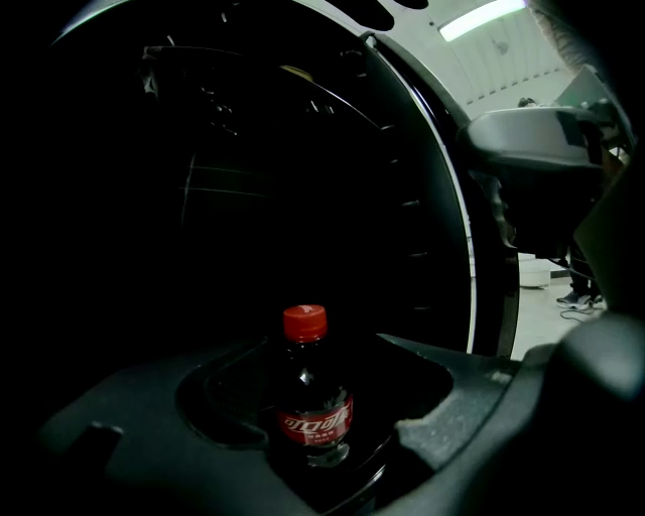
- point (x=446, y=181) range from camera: 14.1 cm.
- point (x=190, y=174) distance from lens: 22.1 cm.
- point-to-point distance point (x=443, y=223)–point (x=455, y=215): 1.6 cm.
